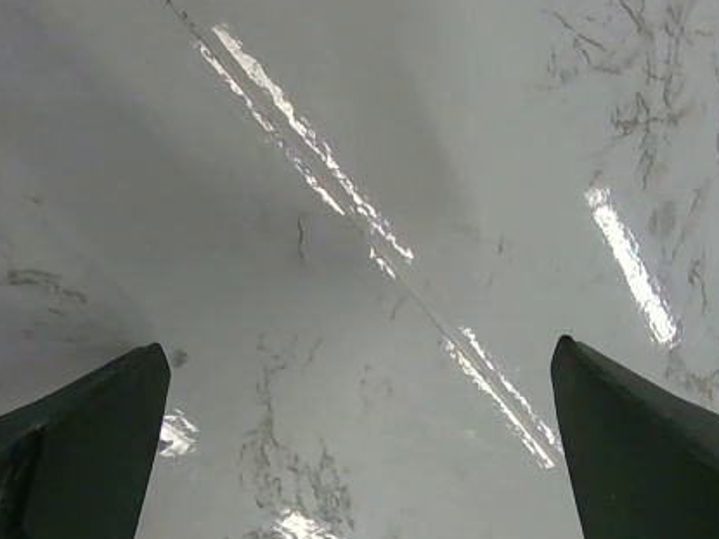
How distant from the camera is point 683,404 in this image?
0.105 metres

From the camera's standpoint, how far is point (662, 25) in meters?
0.197

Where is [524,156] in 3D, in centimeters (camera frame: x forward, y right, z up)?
(18.8, 4.6, 3.1)

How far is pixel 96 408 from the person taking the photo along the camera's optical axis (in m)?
0.111

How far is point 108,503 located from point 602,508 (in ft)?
0.281

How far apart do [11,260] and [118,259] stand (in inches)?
0.81

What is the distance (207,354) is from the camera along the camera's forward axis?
16.2 centimetres

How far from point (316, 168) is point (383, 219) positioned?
0.077 feet

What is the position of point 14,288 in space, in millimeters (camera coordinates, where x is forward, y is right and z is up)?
(138, -70, -4)

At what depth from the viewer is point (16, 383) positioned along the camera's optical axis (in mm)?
144

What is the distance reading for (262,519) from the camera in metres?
0.185

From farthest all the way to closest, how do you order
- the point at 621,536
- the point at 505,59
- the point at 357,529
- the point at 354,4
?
the point at 357,529 → the point at 505,59 → the point at 354,4 → the point at 621,536

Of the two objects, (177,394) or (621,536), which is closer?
(621,536)

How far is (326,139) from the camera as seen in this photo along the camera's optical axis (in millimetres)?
159

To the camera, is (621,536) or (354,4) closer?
(621,536)

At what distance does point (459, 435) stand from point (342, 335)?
0.195 ft

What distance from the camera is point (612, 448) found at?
4.49 inches

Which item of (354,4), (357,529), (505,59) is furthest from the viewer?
(357,529)

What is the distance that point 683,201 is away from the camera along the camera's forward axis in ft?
0.740

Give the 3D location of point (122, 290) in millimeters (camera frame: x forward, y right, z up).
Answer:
(148, -52, -5)

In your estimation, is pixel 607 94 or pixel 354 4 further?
pixel 607 94

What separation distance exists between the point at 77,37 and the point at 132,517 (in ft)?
0.299

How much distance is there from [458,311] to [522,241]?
2.8 centimetres
